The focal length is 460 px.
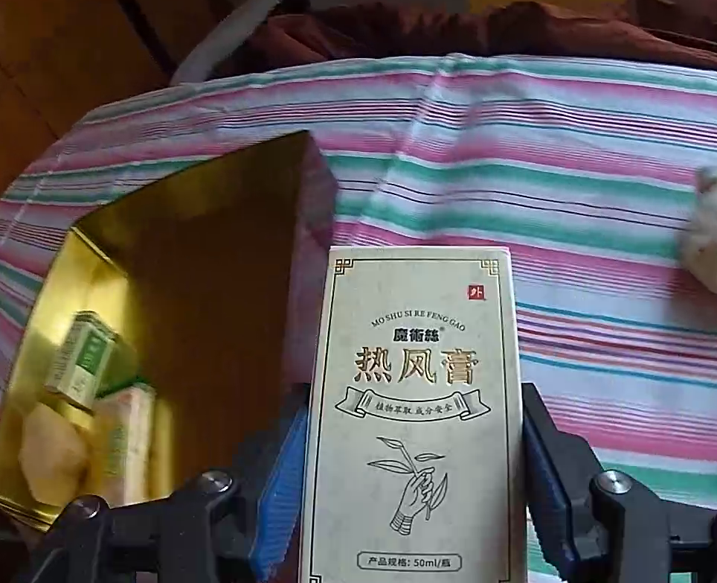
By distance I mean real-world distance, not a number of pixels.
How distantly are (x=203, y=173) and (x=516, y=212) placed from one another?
0.771 feet

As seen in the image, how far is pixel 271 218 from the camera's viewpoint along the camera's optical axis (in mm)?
343

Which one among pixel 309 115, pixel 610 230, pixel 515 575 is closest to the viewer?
pixel 515 575

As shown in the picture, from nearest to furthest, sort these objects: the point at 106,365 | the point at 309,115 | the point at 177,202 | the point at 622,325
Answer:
1. the point at 622,325
2. the point at 106,365
3. the point at 177,202
4. the point at 309,115

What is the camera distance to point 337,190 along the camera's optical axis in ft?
1.076

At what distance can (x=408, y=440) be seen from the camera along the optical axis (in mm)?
105

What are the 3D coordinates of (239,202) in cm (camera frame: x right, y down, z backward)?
(-9.8, -7.1, -36.2)

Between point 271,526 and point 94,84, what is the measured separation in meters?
1.220

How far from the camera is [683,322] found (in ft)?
0.645

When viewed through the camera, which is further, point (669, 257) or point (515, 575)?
point (669, 257)

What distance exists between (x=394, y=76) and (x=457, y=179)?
0.160m

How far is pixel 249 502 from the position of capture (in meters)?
0.077

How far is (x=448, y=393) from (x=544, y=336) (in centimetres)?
13.5

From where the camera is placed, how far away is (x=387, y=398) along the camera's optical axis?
0.110 m

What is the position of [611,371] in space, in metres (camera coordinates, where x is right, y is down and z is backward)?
(0.124, 0.041, -0.199)

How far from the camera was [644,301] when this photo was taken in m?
0.211

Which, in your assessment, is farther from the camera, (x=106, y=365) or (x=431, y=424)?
(x=106, y=365)

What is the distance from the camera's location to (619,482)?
0.071 meters

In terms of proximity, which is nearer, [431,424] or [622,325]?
[431,424]

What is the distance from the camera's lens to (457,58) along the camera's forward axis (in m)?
0.384

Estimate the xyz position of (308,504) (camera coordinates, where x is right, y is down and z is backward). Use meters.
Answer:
(-0.013, 0.051, -0.101)

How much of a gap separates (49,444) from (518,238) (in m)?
0.341

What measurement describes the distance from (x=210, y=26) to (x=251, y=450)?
1.484 metres
